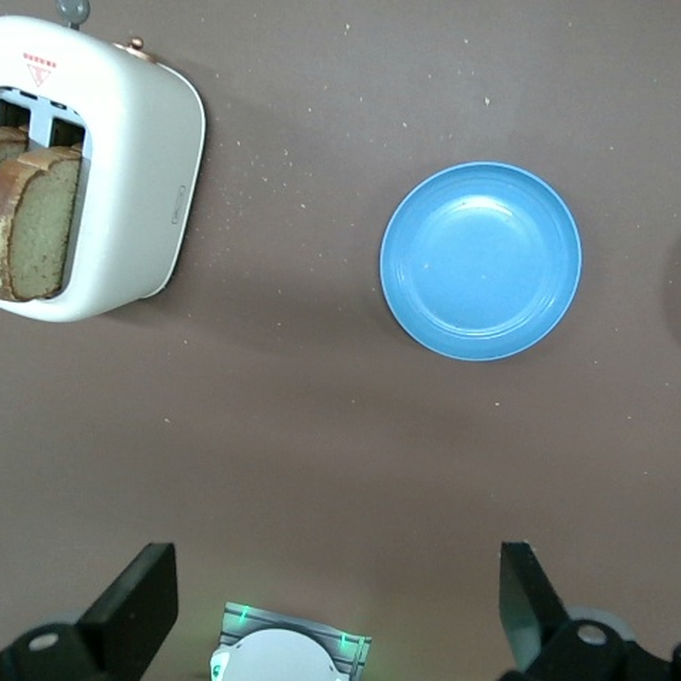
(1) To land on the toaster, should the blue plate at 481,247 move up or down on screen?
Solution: up
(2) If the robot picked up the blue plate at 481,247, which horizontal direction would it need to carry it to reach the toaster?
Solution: left
